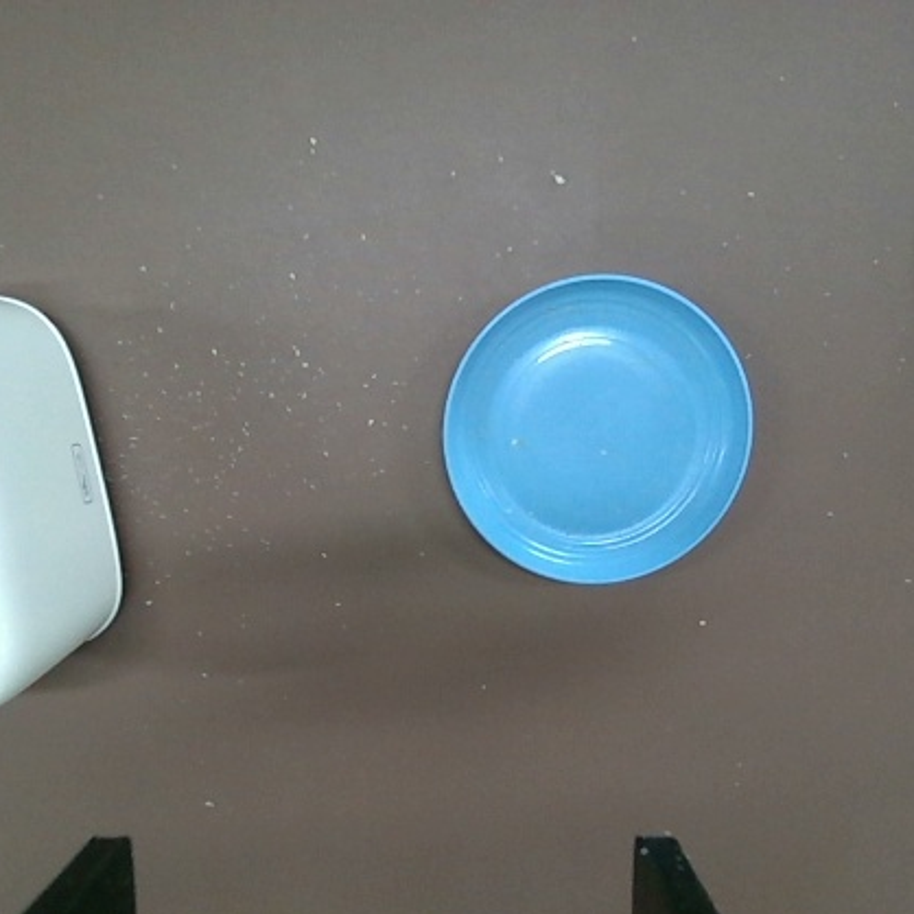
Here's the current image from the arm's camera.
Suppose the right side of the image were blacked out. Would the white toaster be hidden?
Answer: no
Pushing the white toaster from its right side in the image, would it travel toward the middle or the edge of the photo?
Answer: the edge
